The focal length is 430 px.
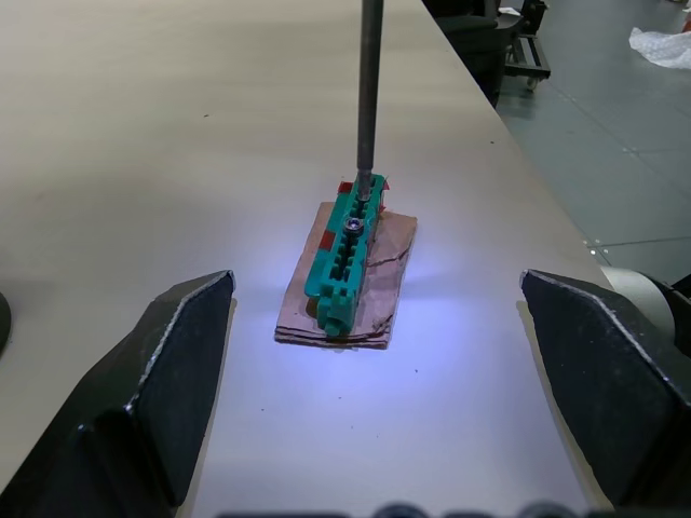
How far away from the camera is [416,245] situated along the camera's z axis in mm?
125

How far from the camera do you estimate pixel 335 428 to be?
0.087 meters

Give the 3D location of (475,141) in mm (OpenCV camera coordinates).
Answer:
(51, -45, 167)

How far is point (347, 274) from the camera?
0.098m

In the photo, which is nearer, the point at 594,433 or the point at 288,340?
the point at 594,433

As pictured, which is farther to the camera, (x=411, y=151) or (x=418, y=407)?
(x=411, y=151)

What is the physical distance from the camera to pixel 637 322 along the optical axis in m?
0.070

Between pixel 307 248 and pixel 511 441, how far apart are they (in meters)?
0.070

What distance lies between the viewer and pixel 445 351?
0.329 feet

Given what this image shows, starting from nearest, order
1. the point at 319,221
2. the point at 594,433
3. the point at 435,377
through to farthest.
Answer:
1. the point at 594,433
2. the point at 435,377
3. the point at 319,221

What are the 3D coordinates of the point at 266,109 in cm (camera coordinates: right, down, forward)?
(-3.4, -6.3, 18.3)

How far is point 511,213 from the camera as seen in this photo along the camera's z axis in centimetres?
13.6

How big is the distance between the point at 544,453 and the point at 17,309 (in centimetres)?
12.8

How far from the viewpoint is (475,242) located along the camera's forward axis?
126mm

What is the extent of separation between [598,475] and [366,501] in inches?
1.58

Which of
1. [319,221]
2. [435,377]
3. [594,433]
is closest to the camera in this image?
[594,433]

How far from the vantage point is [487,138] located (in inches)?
6.64

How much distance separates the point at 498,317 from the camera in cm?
10.7

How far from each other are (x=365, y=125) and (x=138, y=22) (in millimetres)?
245

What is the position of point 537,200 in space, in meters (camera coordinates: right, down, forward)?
(0.064, -0.019, 0.141)

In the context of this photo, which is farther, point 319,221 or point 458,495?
point 319,221

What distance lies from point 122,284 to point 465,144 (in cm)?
12.9

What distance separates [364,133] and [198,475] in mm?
79
